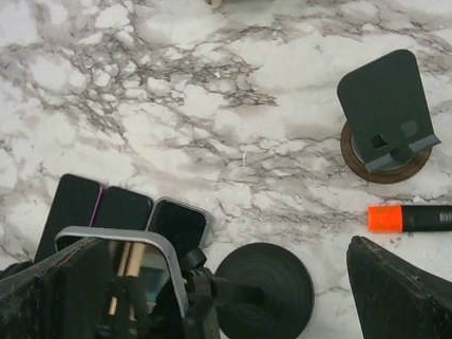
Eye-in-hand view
Question: If the arm must approach the phone near (181, 222) from the side without crossing over the brown disc near (397, 174) in the image, should it come from the left or right?
Answer: left

Question: To drag a cursor across this photo from the phone near (181, 222) to the brown disc near (397, 174), which way would you move the mouse, left or right?
Answer: right

